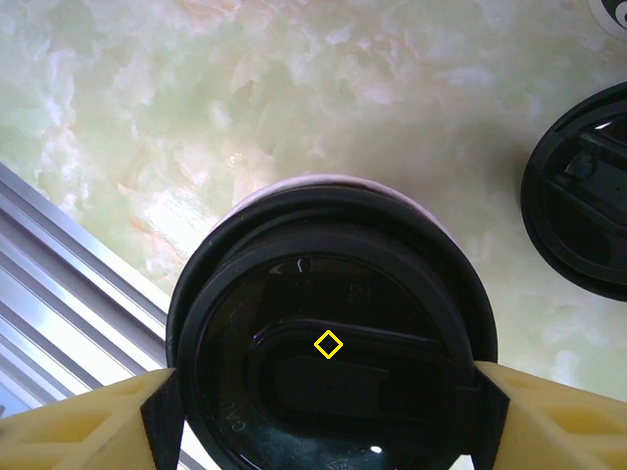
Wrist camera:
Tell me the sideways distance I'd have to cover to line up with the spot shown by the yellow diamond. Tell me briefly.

It's 0.1 cm to the right.

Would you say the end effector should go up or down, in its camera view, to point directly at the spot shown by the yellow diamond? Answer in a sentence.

It has to go up to point at the spot shown by the yellow diamond.

